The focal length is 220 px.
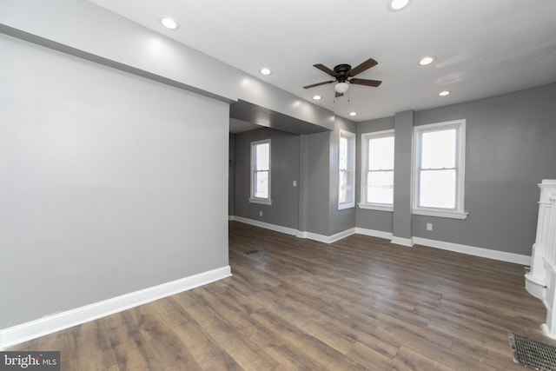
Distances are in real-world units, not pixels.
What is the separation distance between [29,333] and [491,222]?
20.0 feet

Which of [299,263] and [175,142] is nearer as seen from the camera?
[175,142]

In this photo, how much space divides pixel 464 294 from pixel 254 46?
3.76 metres

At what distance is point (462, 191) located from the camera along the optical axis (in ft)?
13.5

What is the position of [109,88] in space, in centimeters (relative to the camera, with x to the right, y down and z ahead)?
(-160, -93, 210)

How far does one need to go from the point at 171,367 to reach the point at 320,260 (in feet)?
8.55

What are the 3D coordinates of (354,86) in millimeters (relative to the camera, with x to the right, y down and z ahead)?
(1172, -1509, 3357)

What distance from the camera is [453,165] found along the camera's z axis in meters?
4.23

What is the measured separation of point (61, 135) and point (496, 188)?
5.94 m

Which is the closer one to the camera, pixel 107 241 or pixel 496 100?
pixel 107 241

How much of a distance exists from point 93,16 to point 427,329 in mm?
4015

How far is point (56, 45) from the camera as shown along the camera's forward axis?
1.78 m

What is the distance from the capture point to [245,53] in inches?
101

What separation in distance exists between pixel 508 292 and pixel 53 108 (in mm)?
5107

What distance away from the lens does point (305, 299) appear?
2.47 meters

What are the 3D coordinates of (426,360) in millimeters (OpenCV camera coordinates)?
(1110, 1301, 1642)

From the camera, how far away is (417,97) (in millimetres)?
3842

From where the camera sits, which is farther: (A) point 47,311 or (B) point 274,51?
(B) point 274,51

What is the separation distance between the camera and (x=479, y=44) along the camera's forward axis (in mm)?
2348

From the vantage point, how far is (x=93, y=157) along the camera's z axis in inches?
79.7

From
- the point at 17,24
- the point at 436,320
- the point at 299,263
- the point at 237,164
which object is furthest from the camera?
the point at 237,164

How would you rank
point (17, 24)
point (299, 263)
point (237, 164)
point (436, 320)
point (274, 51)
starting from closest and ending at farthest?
point (17, 24), point (436, 320), point (274, 51), point (299, 263), point (237, 164)

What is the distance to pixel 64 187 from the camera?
1.90m
